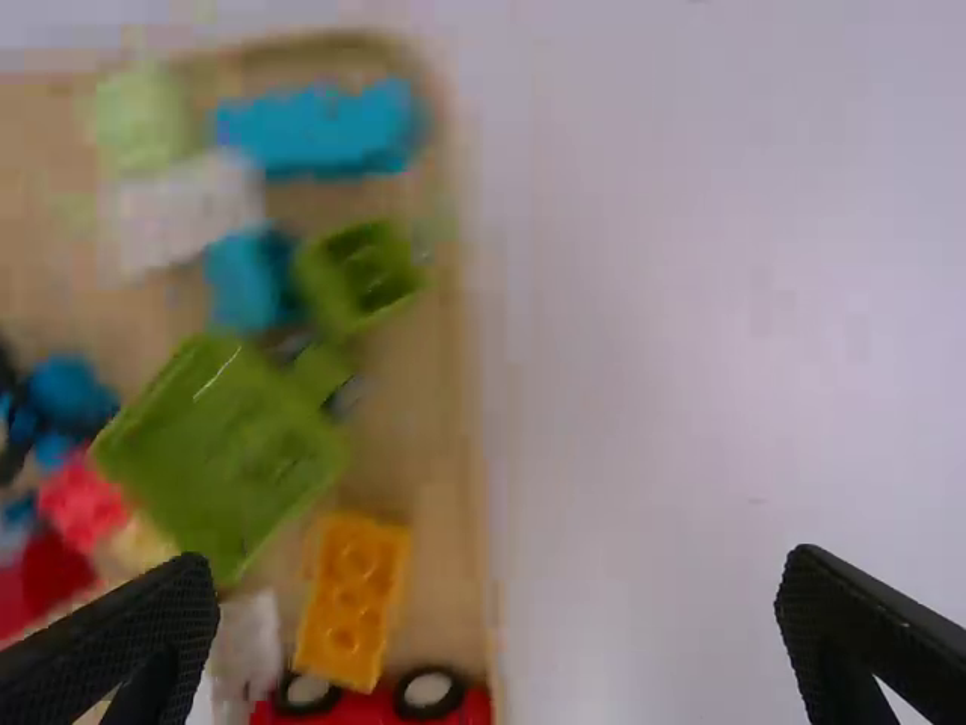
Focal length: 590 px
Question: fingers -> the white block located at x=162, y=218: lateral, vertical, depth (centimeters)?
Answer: left 12.4 centimeters, then up 2.7 centimeters, then forward 14.9 centimeters

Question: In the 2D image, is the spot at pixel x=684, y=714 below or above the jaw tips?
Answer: below

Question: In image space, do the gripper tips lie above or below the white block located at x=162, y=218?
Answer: below

